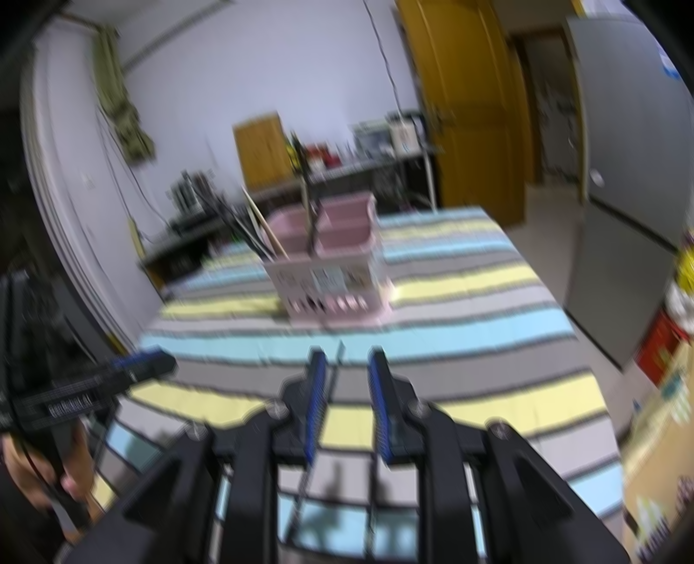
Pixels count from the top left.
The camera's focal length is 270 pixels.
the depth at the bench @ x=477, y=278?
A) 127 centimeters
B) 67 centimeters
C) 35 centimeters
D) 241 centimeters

C)

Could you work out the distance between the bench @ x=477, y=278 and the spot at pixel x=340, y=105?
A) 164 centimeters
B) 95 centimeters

A)

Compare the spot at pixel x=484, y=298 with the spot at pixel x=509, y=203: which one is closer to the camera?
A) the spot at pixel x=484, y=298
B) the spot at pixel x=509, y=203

A)

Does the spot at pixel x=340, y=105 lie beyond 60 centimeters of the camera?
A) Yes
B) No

A)

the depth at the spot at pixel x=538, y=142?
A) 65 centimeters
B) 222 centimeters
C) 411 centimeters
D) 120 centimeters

B)

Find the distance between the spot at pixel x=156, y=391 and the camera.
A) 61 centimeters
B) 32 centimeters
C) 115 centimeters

B)

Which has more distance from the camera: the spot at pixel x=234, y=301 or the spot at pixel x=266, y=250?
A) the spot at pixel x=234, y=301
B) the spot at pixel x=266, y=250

A)

